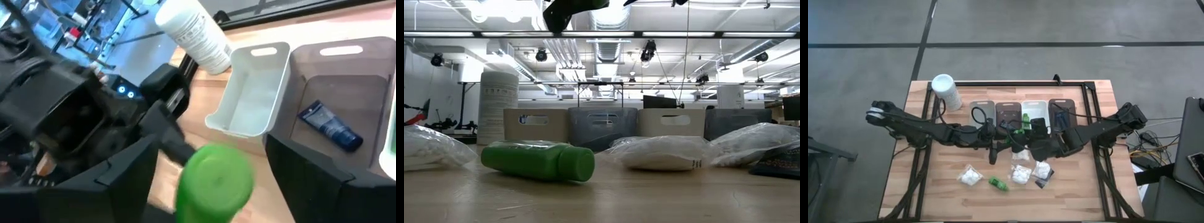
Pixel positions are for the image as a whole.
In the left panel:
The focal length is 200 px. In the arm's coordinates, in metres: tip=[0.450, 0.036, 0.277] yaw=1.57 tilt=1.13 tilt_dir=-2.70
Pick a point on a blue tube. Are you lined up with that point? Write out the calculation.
Blue tube: at (330, 126)
Going straight down, the gripper lands at: (340, 207)
Offset right in the image ~ 0.030 m, after correcting for the viewing angle (in raw pixels, the point is left of the landing spot)
Offset up in the image ~ 0.110 m
Image right, in the arm's axes = (cos(yaw), sin(yaw)) = (cos(1.57), sin(1.57)) = (0.001, 1.000)
Image up, in the arm's axes = (-sin(yaw), cos(yaw)) = (-1.000, 0.001)
Move = offset right * image right + offset up * image up = 0.030 * (0.001, 1.000) + 0.110 * (-1.000, 0.001) = (-0.110, 0.030) m
Goal = tip + move = (0.450, 0.036) + (-0.110, 0.030) = (0.340, 0.066) m
Distance to move = sqrt((-0.110)**2 + 0.030**2) = 0.114 m
Lined up (within 0.02 m)? 0.114 >= 0.02, so no
